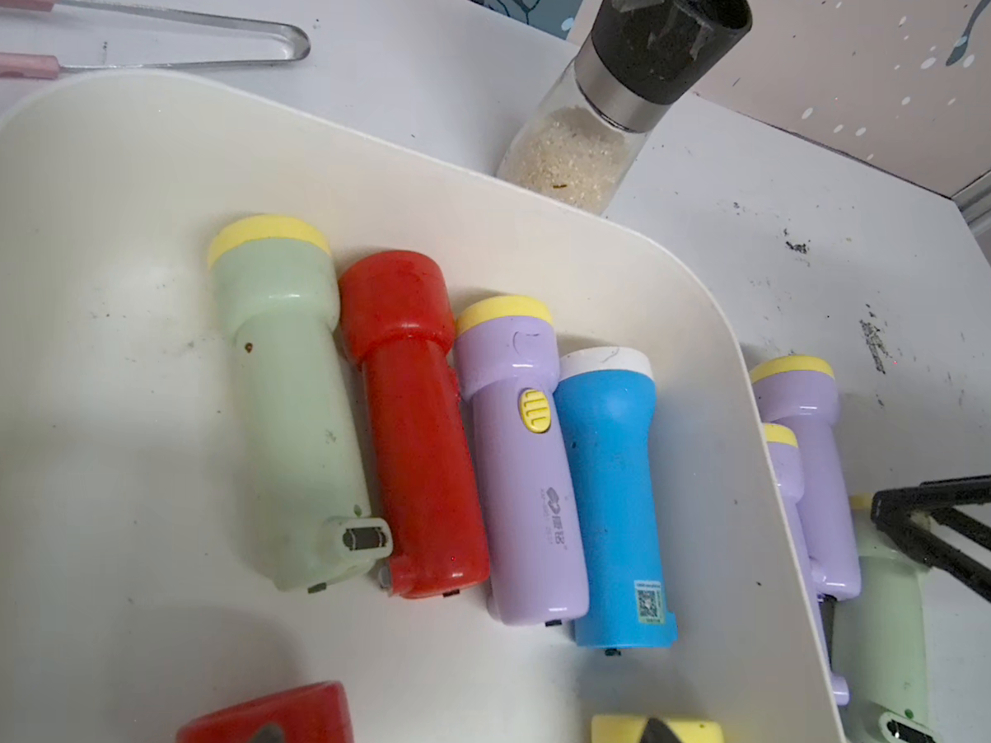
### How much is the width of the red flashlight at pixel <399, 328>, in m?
Around 0.033 m, I'd say.

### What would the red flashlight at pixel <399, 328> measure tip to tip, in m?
Looks like 0.122 m.

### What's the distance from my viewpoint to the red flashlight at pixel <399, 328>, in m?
It's 0.208 m away.

